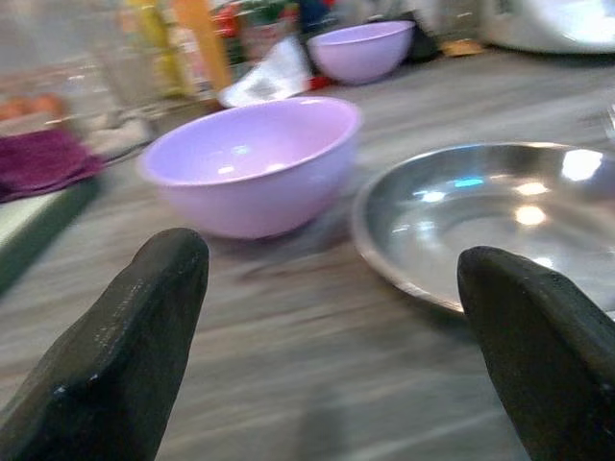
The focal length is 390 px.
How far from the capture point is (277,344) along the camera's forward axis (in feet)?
0.607

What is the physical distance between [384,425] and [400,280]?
0.186 feet

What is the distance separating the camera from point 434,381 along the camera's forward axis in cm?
15.5

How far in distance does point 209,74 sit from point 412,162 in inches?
15.64

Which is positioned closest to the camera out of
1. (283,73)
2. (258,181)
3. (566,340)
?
(566,340)

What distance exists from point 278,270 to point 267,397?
0.082 meters

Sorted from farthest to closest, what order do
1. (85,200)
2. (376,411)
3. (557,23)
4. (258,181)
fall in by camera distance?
(557,23)
(85,200)
(258,181)
(376,411)

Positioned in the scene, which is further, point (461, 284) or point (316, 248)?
point (316, 248)

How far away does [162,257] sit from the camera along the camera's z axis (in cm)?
8.0

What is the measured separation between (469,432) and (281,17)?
562 millimetres

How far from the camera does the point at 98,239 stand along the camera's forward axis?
30.8 cm

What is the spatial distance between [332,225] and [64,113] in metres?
0.561

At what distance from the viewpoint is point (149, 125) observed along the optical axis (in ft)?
1.617

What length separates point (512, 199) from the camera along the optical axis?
22.9cm

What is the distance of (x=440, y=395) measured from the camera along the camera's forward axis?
150 millimetres

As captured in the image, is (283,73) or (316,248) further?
(283,73)

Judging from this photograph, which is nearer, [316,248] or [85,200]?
[316,248]

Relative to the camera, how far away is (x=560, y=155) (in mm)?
224

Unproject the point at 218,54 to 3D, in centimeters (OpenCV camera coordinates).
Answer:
(-12.7, -24.4, 53.1)

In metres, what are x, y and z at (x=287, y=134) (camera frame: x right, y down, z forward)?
(-0.018, -0.076, 0.303)

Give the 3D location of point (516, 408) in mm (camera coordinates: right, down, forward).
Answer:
(40, 35, 76)

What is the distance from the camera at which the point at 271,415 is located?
0.510ft
